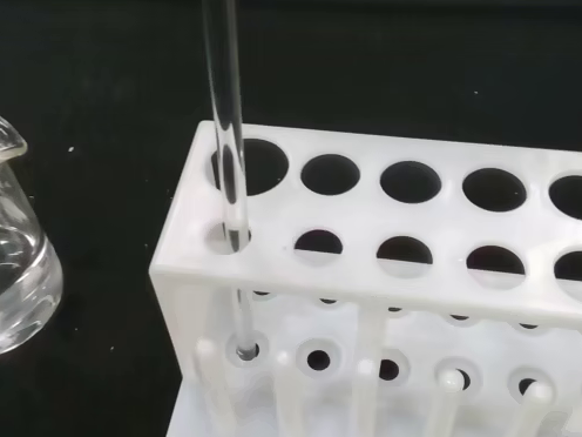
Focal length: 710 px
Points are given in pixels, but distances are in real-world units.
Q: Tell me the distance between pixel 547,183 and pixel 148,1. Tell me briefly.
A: 31.2 cm or so.
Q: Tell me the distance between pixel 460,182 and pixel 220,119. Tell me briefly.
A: Just about 9.5 cm.
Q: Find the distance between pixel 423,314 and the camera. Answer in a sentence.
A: It's about 31.4 cm away.
